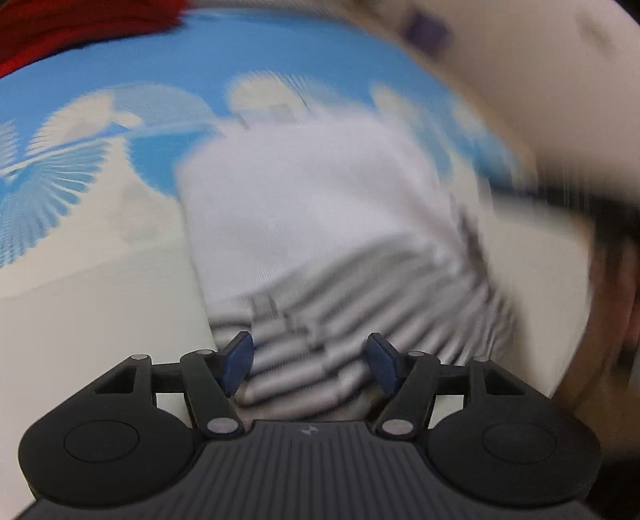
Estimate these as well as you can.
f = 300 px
Given the spot at pixel 271,498 and the blue-and-cream patterned table cover near 100,199, return the one farther from the camera. The blue-and-cream patterned table cover near 100,199
Distance, the spot at pixel 375,60 to the blue-and-cream patterned table cover near 100,199? 812 mm
Let me know the depth of the spot at pixel 285,487. 42 mm
The spot at pixel 100,189 or the spot at pixel 375,60, farther from camera? The spot at pixel 375,60
